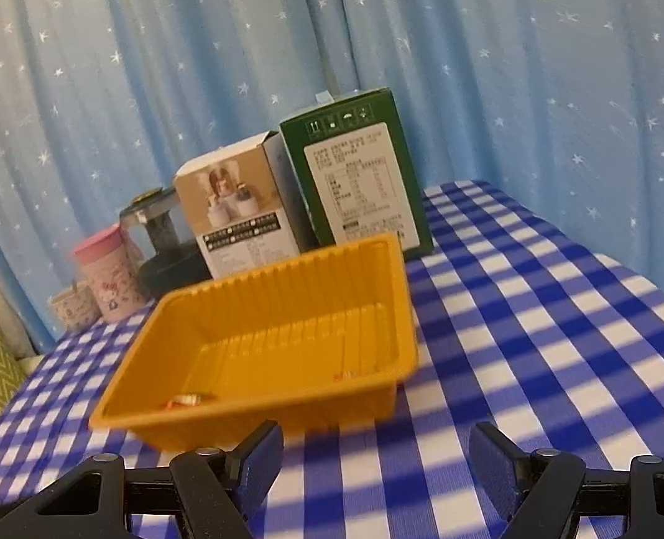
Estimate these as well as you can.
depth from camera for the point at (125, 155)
roughly 936mm
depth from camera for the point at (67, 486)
roughly 71mm
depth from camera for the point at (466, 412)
roughly 310mm
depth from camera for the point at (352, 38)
roughly 754mm
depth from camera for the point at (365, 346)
roughly 419mm
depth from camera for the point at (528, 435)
roughly 270mm
